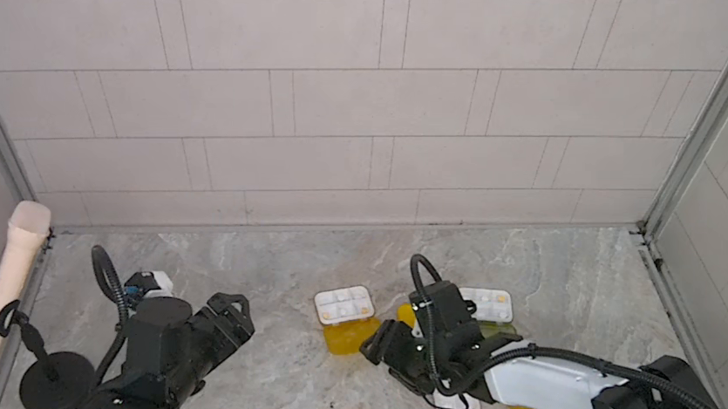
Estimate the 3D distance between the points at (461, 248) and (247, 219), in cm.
41.6
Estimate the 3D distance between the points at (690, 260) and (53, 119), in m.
1.131
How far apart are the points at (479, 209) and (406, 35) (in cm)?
40.2
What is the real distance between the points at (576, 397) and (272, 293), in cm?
62.8
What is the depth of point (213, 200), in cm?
120.9
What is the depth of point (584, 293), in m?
1.128
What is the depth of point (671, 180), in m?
1.170
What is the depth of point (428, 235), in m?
1.226
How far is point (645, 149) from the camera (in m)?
1.127
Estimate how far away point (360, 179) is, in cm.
118.2
